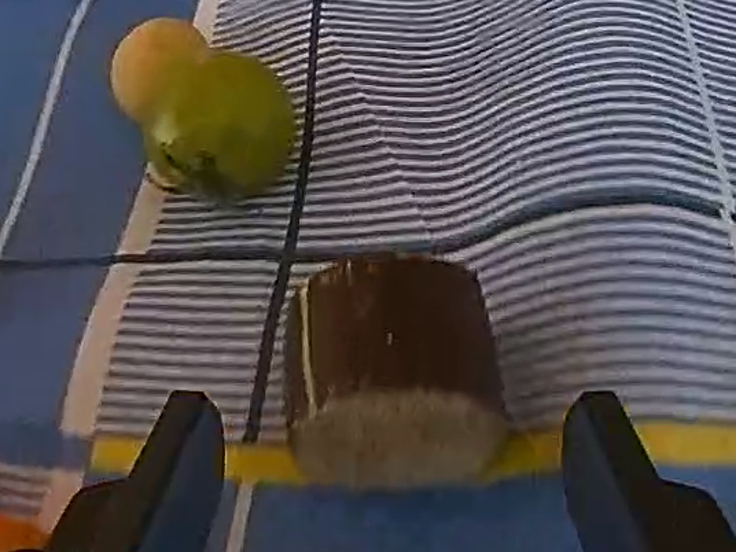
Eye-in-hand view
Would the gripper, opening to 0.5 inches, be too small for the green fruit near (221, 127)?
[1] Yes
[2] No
[1] Yes

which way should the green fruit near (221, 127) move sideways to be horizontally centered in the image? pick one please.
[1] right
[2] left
[1] right

